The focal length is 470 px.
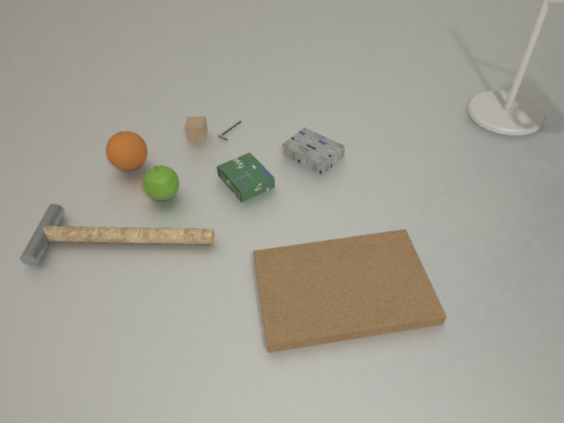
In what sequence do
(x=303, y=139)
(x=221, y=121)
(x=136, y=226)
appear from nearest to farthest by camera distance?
(x=136, y=226)
(x=303, y=139)
(x=221, y=121)

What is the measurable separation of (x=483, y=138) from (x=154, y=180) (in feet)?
2.04

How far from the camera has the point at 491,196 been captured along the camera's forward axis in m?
0.80

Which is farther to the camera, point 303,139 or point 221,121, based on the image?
point 221,121

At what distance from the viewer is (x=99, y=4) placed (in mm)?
1430

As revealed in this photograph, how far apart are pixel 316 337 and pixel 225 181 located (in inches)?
13.77

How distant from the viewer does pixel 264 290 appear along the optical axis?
0.65m

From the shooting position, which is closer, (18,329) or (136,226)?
(18,329)

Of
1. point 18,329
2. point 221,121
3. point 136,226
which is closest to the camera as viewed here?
point 18,329

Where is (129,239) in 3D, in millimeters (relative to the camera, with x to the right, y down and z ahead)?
(-238, 43, 734)

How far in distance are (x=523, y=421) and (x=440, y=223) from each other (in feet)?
1.03

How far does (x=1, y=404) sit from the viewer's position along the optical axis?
0.57 metres

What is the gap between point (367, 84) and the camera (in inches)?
41.88

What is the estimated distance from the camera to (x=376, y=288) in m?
0.65

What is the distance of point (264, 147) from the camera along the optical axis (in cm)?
91.3

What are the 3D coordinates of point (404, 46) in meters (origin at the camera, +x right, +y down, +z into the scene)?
(0.308, -0.417, 1.185)

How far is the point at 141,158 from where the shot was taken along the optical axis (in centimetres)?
85.2

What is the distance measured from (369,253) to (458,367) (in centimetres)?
19.4

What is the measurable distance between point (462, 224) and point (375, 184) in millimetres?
160

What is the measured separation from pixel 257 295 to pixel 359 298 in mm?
145

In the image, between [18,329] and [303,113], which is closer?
[18,329]

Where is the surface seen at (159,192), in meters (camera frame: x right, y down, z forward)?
(-0.204, -0.032, 0.783)

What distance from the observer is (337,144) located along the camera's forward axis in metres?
0.87
